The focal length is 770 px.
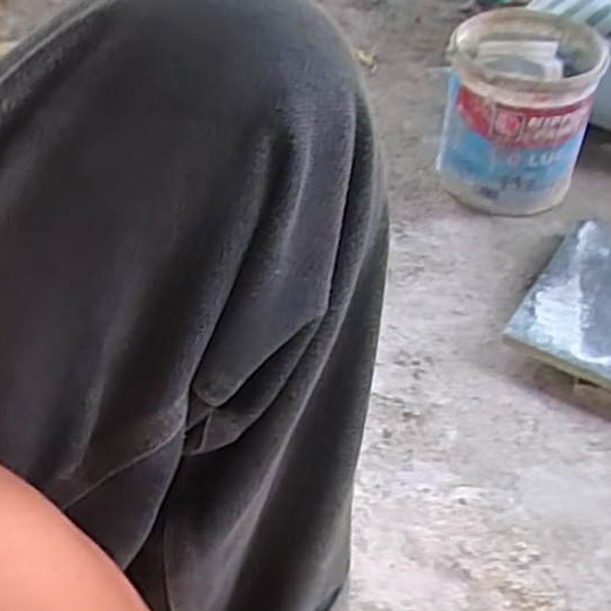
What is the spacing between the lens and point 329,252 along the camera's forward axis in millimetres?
241

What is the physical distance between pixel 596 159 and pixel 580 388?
17.65 inches

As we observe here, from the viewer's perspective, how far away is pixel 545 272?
899 millimetres

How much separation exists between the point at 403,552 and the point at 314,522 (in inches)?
13.43

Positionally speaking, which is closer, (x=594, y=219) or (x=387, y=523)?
(x=387, y=523)

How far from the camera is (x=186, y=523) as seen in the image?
28.6cm

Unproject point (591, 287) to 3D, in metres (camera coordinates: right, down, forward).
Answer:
(0.325, -0.021, 0.874)

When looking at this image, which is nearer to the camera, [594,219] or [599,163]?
[594,219]

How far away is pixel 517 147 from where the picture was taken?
0.951 meters

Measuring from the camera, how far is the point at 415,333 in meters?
0.856

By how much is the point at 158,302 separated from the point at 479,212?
83.7 centimetres

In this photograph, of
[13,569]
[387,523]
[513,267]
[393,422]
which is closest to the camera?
[13,569]

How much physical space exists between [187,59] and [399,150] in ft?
3.149

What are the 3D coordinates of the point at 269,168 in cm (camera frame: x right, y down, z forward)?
(-1.0, -3.8, 21.8)

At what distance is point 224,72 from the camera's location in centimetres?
21.3

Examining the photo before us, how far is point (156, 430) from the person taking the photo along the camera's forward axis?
24.3 cm

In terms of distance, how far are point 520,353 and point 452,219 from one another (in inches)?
9.84

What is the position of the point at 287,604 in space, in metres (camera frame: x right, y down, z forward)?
(-0.008, 0.138, 0.355)

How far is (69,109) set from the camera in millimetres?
215

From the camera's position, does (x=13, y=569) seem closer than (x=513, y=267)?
Yes

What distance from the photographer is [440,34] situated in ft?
4.810

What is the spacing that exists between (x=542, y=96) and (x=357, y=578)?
595 mm

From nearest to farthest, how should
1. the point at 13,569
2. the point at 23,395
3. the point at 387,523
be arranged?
the point at 13,569, the point at 23,395, the point at 387,523
